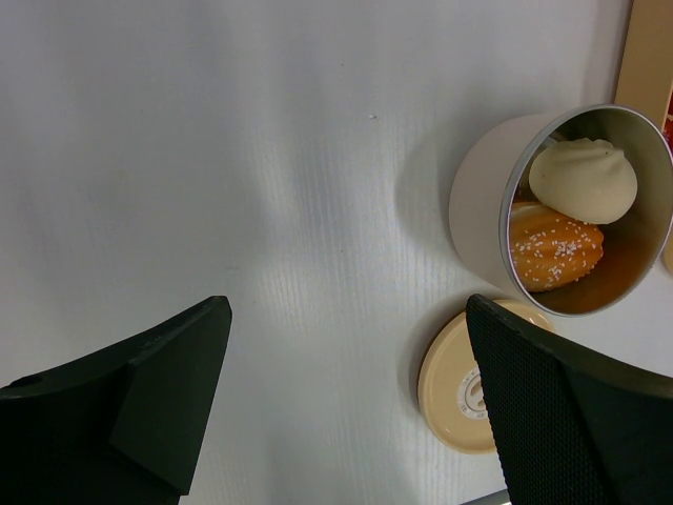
Give me the direct distance from the steel tin at (477,200) to pixel (257,482). (Unit: centimeters) Just the number.
Answer:
22.9
Quick one: depth of the steel tin at (477,200) in centimeters? Just the number.
Answer:
22.8
Depth reading at the white ball at (583,178) in centimeters? Just the number.
Answer:
22.6
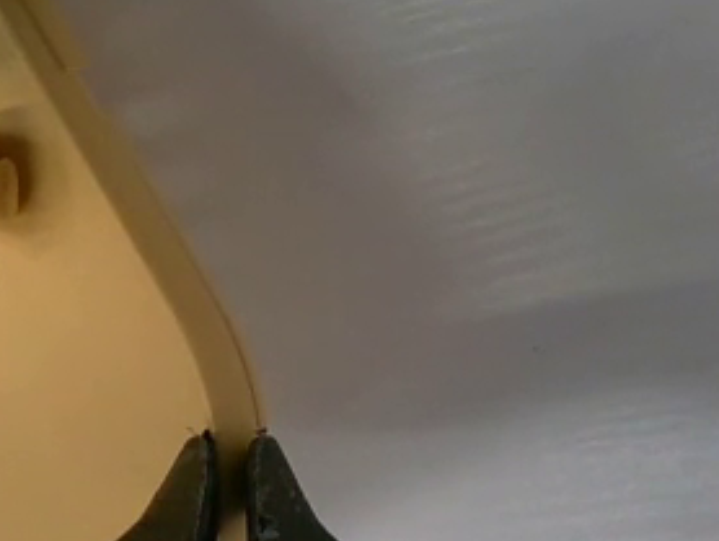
Give me the direct distance from pixel (146,306) to pixel (474,110). (Unit: centimeters) Just the number.
Answer:
7.7
Quick one: depth of pixel (146,306) in centimeters? Just the number.
Answer:
15.0
Depth reading at pixel (272,117) in centimeters? Just the number.
Answer:
20.6
